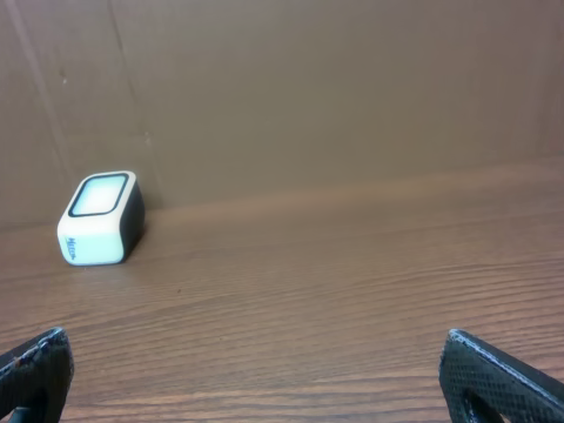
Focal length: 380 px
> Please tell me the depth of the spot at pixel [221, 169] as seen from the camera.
62.9 cm
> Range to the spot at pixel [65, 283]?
46.4 cm
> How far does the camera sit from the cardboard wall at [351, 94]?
59.1 cm
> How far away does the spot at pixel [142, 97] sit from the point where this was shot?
57.4 cm
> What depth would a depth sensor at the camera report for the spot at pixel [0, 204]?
63.3 cm
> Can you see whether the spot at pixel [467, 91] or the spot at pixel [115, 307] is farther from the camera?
the spot at pixel [467, 91]
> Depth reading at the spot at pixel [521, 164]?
63.1 cm
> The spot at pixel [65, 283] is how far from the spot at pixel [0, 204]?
29.6 cm
